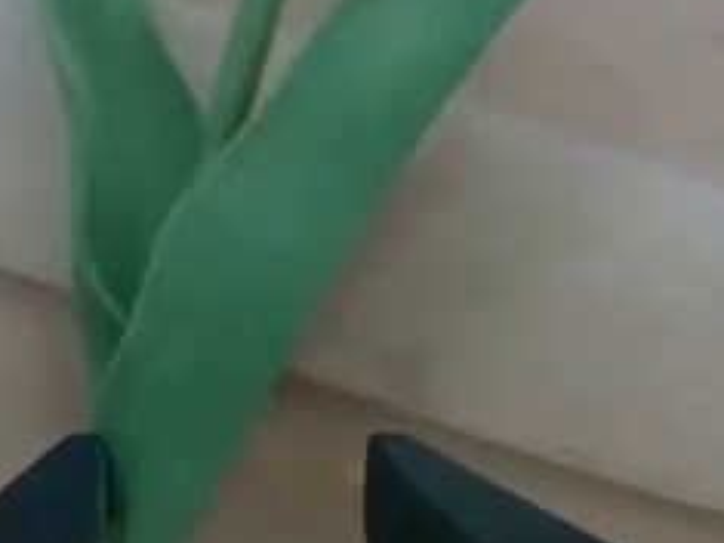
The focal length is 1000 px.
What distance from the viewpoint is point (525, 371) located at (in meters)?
0.121

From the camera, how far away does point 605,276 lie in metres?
0.120

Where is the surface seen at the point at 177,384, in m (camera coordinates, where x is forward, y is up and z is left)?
(0.103, -0.012, 0.019)

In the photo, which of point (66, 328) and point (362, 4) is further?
point (66, 328)

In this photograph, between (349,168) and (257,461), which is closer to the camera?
(349,168)

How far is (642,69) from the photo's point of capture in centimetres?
11.9

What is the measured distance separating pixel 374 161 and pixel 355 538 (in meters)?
0.048

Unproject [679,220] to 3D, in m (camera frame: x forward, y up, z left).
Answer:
(0.120, 0.005, -0.034)

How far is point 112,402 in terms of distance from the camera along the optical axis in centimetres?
10.3

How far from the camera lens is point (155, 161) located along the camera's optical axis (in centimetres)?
11.4

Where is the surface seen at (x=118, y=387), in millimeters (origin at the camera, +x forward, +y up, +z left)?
(102, -12, 26)

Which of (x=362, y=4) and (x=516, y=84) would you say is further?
(x=516, y=84)

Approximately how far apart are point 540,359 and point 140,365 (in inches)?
1.85

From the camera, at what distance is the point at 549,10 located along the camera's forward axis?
0.391 feet

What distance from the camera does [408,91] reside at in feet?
0.326

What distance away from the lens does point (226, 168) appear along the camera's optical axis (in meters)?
0.099

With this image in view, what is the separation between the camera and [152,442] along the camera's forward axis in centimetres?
10.5

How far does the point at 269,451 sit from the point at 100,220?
0.035m

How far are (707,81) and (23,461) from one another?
3.60 inches

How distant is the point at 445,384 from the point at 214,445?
2.9cm
